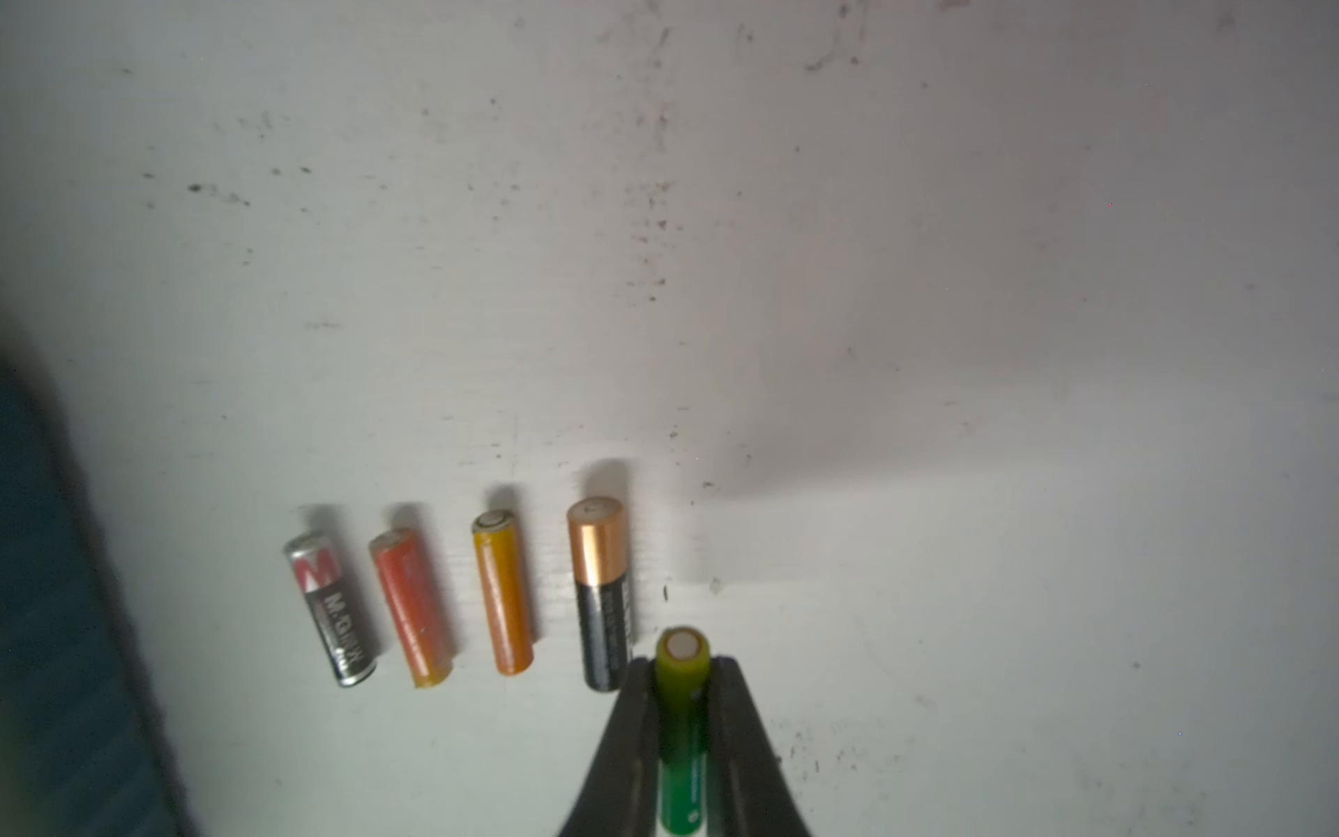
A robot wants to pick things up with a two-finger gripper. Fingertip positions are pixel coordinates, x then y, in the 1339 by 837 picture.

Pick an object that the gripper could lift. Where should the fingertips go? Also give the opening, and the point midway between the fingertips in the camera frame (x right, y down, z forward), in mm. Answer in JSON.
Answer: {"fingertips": [[309, 499], [369, 693]], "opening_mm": 60, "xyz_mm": [-92, 49, 132]}

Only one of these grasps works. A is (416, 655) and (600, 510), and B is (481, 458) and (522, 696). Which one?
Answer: B

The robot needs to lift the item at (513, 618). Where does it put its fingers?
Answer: [[500, 483], [520, 677]]

